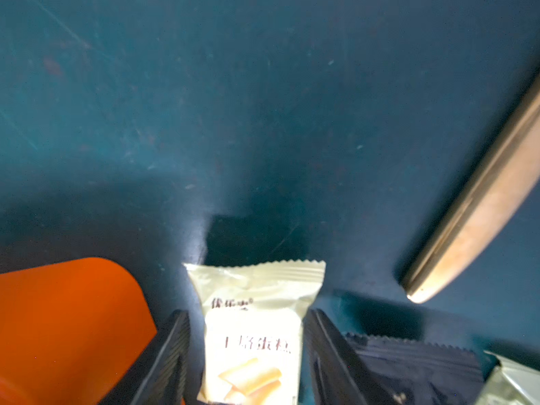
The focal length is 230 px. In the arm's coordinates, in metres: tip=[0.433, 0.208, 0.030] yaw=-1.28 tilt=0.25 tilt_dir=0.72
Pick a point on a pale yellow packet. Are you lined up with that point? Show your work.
Pale yellow packet: pixel (252, 350)
Spot straight below the gripper: (249, 329)
Gap right in the picture ≈ 0.001 m
Gap up in the picture ≈ -0.010 m
Picture right, in the arm's axes = (cos(yaw), sin(yaw)) = (cos(-1.28), sin(-1.28)) = (0.287, -0.958)
Picture up, in the arm's axes = (-sin(yaw), cos(yaw)) = (0.958, 0.287)
Move = gap right × picture right + gap up × picture up = 0.001 × (0.287, -0.958) + (-0.010) × (0.958, 0.287) = (-0.009, -0.004) m
Goal = tip + move = (0.433, 0.208) + (-0.009, -0.004) = (0.424, 0.204) m
Distance to move = √((-0.009)² + (-0.004)²) = 0.010 m
Lined up (within 0.02 m)? 0.010 < 0.02, so yes
